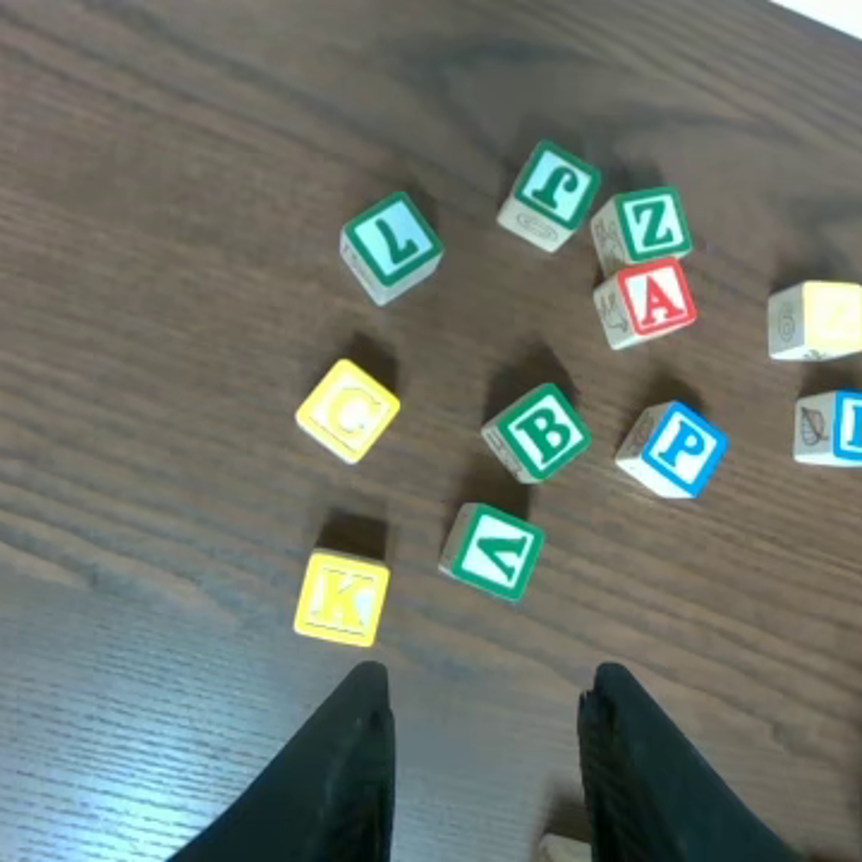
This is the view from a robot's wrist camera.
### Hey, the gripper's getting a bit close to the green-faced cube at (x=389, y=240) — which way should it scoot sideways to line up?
left

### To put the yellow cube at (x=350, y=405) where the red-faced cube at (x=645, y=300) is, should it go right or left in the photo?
right

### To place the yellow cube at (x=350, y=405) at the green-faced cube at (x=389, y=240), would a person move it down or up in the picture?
up

